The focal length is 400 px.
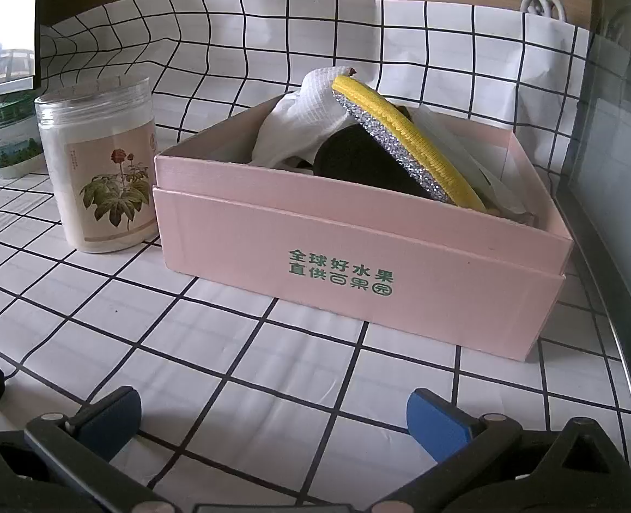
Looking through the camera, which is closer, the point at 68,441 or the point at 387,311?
the point at 68,441

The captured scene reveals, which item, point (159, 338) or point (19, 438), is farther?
point (159, 338)

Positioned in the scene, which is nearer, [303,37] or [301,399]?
[301,399]

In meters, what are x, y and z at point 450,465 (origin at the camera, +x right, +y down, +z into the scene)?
(0.027, 0.039, 0.069)

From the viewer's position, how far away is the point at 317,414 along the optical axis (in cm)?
16.9

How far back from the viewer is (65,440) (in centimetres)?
6.8

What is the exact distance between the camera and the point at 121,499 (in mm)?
53

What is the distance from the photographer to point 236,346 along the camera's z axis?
7.78 inches

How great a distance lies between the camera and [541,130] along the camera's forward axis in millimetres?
315

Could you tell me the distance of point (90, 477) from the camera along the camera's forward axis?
0.06 metres

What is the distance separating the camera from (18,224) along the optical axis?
29.9 centimetres

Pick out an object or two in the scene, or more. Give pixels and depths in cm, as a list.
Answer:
- white cloth (301, 120): 26.6 cm
- pink cardboard box (355, 267): 19.4 cm
- white paper bag (551, 76): 27.8 cm

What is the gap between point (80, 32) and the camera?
435 mm

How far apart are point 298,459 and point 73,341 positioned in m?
0.14

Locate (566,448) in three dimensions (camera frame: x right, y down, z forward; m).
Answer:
(0.054, 0.037, 0.067)

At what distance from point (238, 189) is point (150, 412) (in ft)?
0.37

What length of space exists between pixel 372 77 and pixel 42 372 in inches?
14.71

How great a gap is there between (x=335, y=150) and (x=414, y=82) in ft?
0.58
